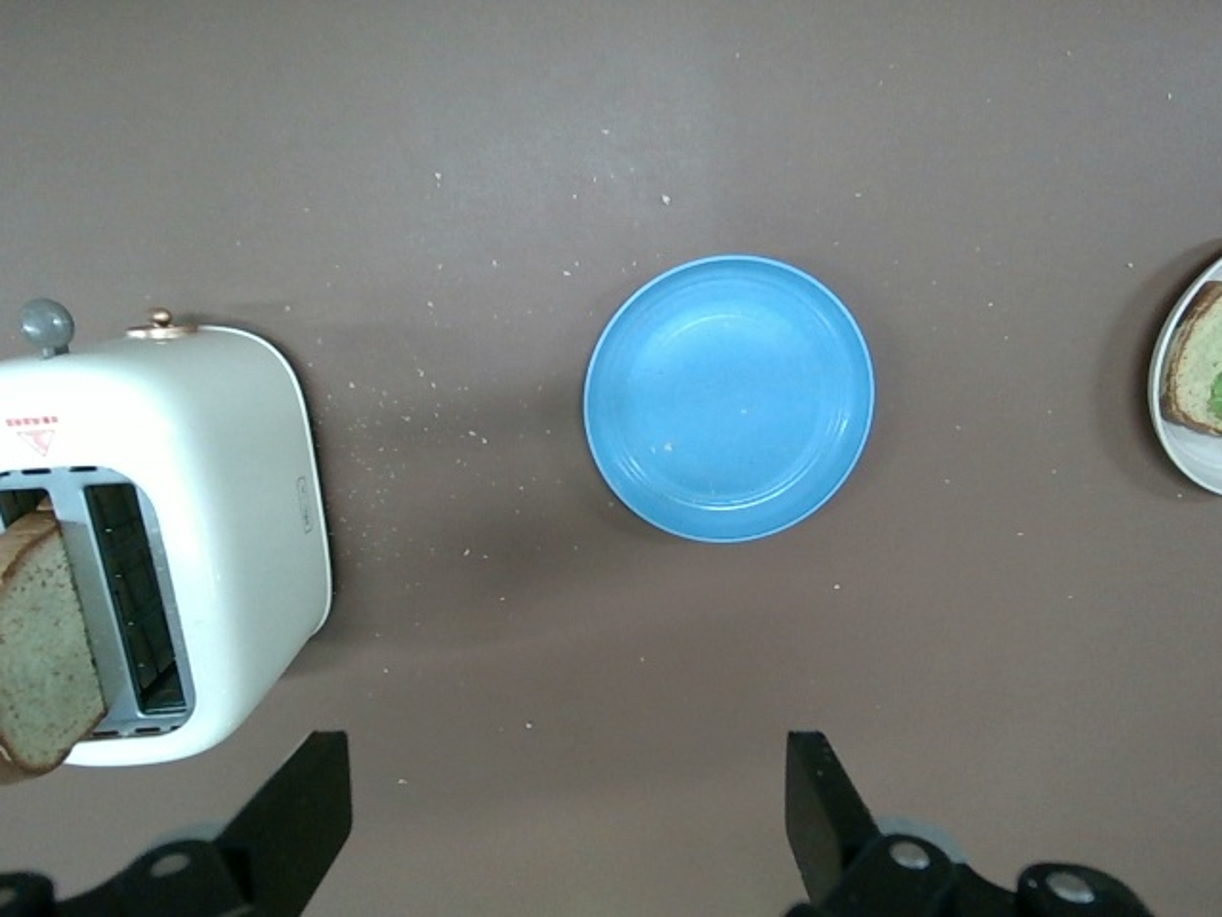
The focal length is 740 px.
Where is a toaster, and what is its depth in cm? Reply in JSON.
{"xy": [163, 438], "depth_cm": 35.4}
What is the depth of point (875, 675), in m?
0.594
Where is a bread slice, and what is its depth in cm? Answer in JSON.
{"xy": [52, 705], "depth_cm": 35.0}
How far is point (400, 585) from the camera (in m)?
0.552
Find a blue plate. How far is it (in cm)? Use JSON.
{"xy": [732, 373], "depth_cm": 51.5}
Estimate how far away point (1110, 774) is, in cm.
63.3
